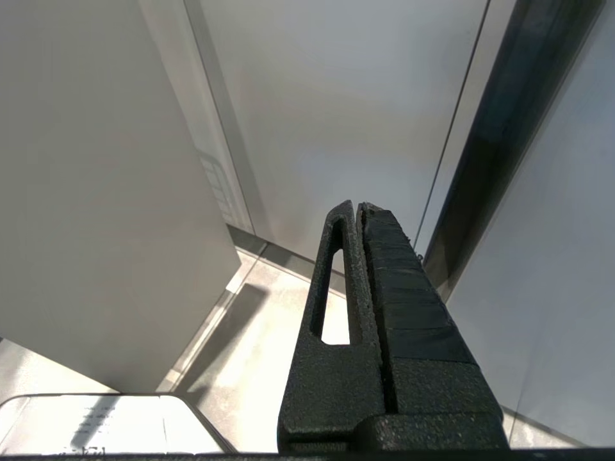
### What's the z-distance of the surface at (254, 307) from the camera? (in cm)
I'd estimate 84.0 centimetres.

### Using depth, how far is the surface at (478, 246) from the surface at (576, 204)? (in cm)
That's roughly 10.7 centimetres.

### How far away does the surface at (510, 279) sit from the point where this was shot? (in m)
0.384 metres from the camera.

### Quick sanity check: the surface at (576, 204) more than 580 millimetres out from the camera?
No

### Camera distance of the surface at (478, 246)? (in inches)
It's 14.9 inches away.

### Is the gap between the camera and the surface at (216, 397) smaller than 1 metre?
Yes

